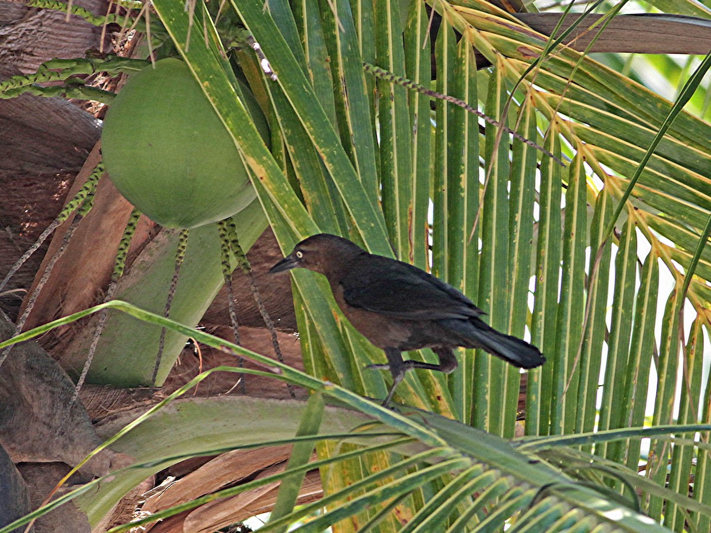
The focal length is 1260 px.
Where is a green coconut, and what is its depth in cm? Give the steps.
Position in the image: (174, 149)
Edges: (131, 77), (217, 220)
Apparent size = √((217 − 131)² + (220 − 77)²) = 167 px
Real size ≈ 15.7 cm
Distance from the camera = focal length × real size / apparent size = 1260 × 15.7 / 167 = 118.5 cm
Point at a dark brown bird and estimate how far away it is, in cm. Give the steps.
Position in the image: (404, 308)
Edges: (292, 252), (532, 367)
Apparent size = √((532 − 292)² + (367 − 252)²) = 266 px
Real size ≈ 26.8 cm
Distance from the camera = focal length × real size / apparent size = 1260 × 26.8 / 266 = 126.9 cm
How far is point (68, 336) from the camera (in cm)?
141.3
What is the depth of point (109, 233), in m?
1.45
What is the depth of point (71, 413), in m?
1.25
